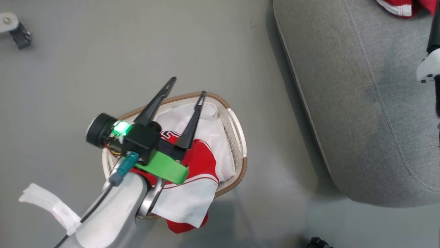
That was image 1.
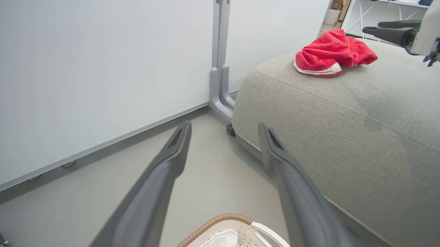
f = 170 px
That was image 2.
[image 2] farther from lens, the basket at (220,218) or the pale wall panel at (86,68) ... The pale wall panel
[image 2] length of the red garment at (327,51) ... 190 millimetres
